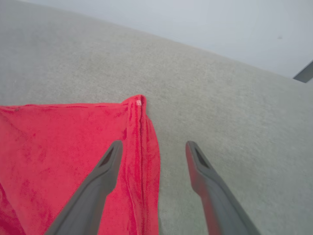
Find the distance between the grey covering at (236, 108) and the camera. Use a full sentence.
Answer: Along the camera's viewing axis, the grey covering at (236, 108) is 25.0 cm out.
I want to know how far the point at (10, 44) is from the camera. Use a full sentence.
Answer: The z-distance from the camera to the point at (10, 44) is 30.3 cm.
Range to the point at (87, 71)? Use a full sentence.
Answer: Measured from the camera, the point at (87, 71) is 27.2 cm away.
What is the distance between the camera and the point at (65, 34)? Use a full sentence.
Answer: The estimated depth of the point at (65, 34) from the camera is 31.6 cm.
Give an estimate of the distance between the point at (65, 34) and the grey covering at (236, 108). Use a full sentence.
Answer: The direct distance between the point at (65, 34) and the grey covering at (236, 108) works out to 35.0 cm.
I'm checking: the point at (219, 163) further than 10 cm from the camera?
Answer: yes
